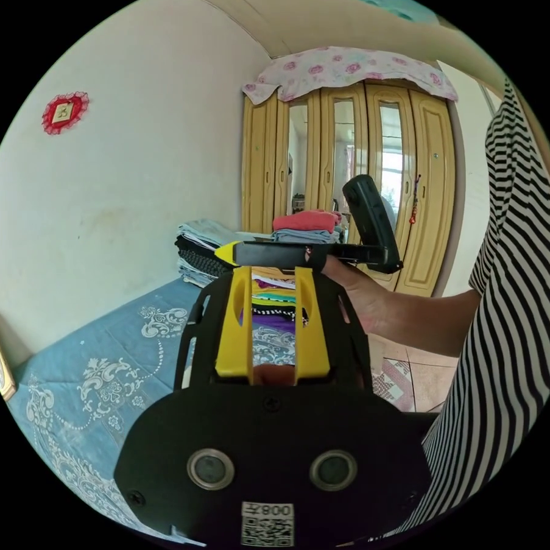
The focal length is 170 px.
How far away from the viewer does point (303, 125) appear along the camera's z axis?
51.15 inches

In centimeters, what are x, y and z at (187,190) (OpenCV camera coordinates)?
(-71.5, -68.7, 119.5)

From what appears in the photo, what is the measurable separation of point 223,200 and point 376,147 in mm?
1572

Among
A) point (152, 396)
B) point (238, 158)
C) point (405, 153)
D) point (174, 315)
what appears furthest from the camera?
point (238, 158)

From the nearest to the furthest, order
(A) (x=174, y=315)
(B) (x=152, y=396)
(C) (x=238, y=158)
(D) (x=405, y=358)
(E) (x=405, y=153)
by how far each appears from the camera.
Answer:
1. (B) (x=152, y=396)
2. (A) (x=174, y=315)
3. (E) (x=405, y=153)
4. (D) (x=405, y=358)
5. (C) (x=238, y=158)

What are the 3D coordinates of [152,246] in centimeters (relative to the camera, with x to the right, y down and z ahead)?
(-88.3, -20.2, 104.2)

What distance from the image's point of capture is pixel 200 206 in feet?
4.470

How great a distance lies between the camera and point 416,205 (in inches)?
45.56

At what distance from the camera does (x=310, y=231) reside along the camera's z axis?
45.20 inches

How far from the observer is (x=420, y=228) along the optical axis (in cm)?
120.5

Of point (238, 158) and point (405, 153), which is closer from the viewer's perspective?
point (405, 153)

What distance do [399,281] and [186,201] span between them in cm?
209.2

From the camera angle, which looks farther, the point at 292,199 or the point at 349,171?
the point at 292,199

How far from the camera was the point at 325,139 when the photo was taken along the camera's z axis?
126.5 centimetres

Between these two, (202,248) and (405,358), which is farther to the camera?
(405,358)

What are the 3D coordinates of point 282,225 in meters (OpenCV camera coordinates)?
(0.053, -0.355, 1.204)

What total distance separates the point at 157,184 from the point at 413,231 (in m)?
2.140

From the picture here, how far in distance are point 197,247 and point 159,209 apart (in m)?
0.425

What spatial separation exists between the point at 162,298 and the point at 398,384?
78.66 inches

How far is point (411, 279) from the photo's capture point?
1.396 m

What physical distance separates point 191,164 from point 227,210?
63.4cm

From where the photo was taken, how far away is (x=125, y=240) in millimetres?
837

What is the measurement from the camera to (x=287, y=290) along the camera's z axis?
2.549 ft
